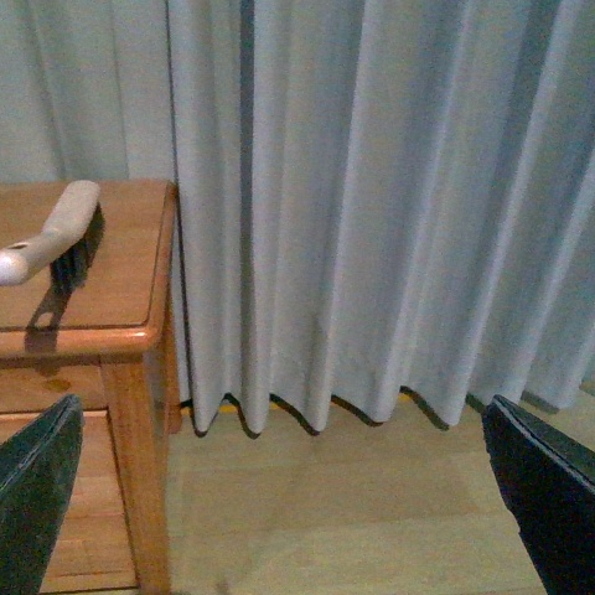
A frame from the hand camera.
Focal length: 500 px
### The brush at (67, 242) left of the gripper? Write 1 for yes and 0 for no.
1

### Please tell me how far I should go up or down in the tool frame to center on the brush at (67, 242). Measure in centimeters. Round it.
down 9

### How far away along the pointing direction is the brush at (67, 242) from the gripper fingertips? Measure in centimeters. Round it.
30

